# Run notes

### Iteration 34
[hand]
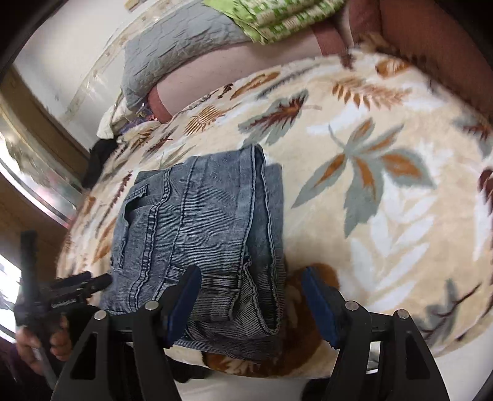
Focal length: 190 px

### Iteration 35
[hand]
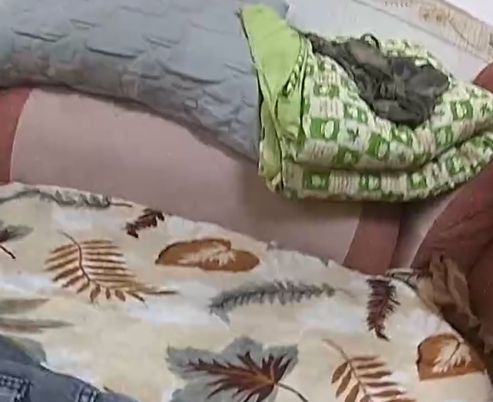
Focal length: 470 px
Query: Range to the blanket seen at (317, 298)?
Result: 66.8 centimetres
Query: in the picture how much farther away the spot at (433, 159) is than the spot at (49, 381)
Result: 50.0 centimetres
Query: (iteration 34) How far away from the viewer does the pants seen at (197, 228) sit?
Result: 16.8 centimetres
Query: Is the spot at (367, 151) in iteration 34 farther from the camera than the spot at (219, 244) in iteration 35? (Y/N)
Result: N
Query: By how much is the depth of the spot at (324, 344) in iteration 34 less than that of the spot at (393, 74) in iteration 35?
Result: 69.4 centimetres
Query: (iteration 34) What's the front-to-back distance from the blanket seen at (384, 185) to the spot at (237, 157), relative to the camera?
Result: 5.2 centimetres
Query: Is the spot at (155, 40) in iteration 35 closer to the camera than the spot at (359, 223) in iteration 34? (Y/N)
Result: N
